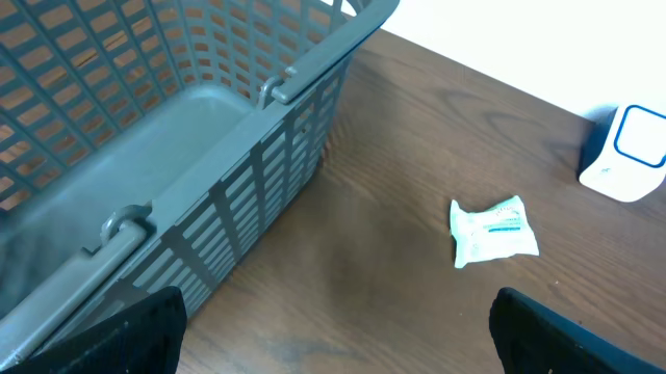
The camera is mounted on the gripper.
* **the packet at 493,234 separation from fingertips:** 39.3 cm
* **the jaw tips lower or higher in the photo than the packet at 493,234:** lower
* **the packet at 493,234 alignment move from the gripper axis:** right: 20.2 cm / down: 17.1 cm
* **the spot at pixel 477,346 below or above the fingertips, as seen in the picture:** below
